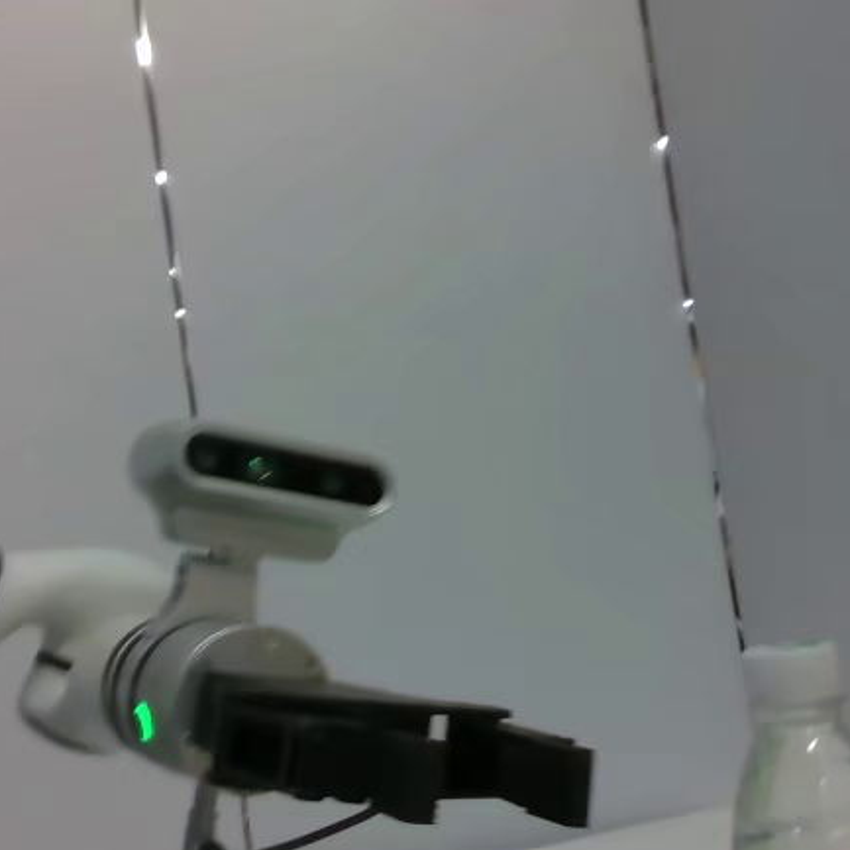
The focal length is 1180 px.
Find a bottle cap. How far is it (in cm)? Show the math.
Location: (786, 676)
Opposite edges: (745, 679), (839, 671)
Size in pixels = sqrt((839 - 745)^2 + (679 - 671)^2) = 94 px
Real size: about 3.1 cm
Distance = focal length * real size / size in pixels = 1180 * 3.1 / 94 = 38.9 cm
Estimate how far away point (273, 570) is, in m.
0.858
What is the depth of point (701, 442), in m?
0.972
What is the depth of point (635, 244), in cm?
97.1
